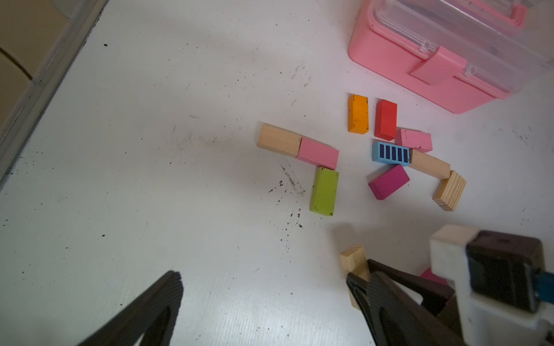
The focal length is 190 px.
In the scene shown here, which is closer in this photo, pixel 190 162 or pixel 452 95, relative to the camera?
pixel 190 162

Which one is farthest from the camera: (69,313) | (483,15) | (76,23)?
(76,23)

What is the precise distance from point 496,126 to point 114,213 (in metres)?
0.660

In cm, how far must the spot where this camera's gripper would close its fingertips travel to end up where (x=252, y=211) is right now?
16.7

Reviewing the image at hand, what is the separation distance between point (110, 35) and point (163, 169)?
200 mm

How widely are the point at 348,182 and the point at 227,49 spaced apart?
0.888ft

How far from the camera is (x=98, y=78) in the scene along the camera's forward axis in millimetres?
257

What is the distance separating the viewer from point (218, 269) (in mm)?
238

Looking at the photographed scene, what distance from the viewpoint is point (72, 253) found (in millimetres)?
214

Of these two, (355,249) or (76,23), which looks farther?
(76,23)

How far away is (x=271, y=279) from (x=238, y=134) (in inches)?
7.44

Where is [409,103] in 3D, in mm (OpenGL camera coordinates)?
(243, 118, -350)

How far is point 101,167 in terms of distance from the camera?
236 millimetres

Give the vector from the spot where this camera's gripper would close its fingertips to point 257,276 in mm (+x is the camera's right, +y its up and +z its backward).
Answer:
(-24, -73, -149)

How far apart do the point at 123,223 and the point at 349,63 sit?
1.341 ft

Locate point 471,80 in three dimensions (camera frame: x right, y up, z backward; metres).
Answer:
(0.296, 0.131, -0.292)

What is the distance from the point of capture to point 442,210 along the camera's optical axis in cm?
31.8

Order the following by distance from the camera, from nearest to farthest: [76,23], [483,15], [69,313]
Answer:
[69,313] → [483,15] → [76,23]

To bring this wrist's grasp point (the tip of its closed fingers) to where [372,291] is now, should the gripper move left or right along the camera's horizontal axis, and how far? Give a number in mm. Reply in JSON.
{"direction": "right", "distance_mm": 46}

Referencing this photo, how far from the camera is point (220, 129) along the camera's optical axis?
0.274 meters

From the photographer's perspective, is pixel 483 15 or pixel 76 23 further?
pixel 76 23

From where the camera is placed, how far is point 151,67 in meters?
0.273

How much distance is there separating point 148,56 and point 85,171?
0.167 meters

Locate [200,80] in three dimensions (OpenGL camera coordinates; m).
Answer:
(-0.111, 0.127, -0.283)

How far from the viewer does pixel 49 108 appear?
9.42 inches

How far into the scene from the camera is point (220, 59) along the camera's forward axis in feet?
0.972

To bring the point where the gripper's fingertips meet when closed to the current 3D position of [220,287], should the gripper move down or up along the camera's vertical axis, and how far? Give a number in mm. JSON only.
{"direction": "down", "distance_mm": 80}
